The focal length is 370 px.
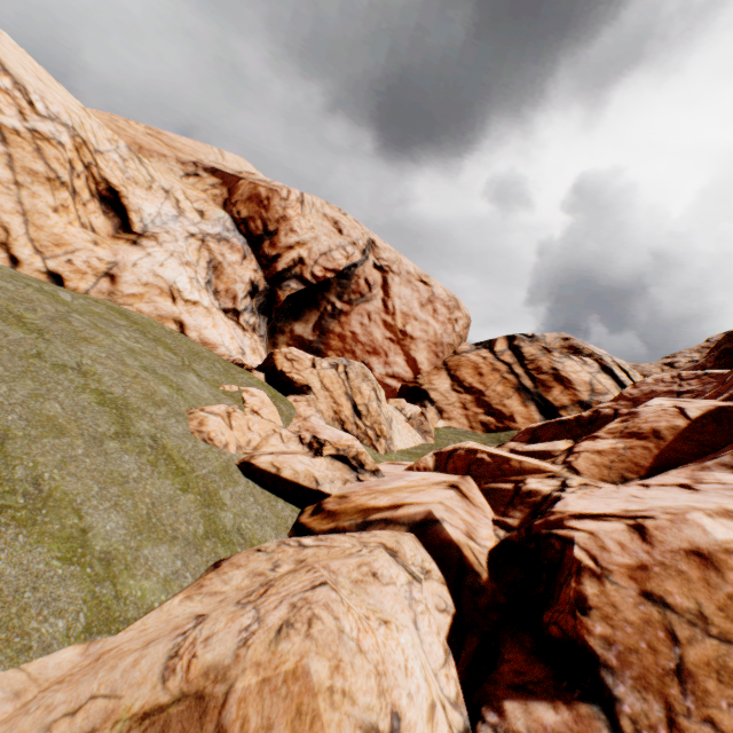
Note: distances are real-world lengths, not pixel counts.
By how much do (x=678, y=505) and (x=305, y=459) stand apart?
1013cm

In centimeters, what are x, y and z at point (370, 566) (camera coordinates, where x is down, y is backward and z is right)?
(378, -694, 8)

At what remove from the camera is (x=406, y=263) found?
38344 mm

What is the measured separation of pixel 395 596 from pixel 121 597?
194 inches

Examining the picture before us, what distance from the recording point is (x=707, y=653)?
18.0 feet

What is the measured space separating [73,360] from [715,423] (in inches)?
843

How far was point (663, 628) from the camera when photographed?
18.7 feet

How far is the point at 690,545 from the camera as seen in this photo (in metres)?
6.60

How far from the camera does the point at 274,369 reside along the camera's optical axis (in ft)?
70.1

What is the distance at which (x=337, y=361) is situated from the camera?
23531mm

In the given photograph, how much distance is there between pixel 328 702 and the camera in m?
4.22

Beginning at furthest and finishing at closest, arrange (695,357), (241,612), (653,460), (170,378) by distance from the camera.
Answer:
1. (695,357)
2. (170,378)
3. (653,460)
4. (241,612)

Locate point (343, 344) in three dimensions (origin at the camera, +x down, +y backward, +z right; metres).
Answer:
(-2.08, -34.12, -2.19)

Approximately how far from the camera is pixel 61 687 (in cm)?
466

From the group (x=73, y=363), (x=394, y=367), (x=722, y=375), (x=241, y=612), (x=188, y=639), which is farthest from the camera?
(x=394, y=367)

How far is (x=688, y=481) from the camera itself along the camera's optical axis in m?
9.09

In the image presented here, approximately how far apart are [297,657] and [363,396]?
17946 mm

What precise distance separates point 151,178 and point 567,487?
96.5ft

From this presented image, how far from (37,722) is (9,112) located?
2302 cm

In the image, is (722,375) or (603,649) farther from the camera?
(722,375)

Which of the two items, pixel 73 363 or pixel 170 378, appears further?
pixel 170 378

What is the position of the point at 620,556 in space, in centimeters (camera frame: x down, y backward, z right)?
(344, -666, 461)

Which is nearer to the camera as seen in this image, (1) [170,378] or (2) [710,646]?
(2) [710,646]
